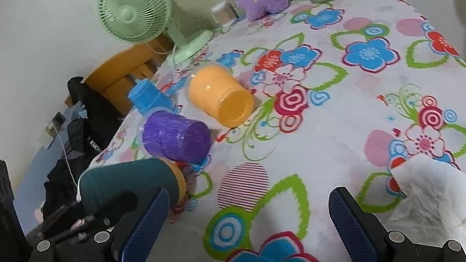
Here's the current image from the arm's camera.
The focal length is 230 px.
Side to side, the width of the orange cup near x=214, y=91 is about 2 inches.
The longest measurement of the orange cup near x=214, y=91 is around 4 inches.
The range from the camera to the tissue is 5 inches.
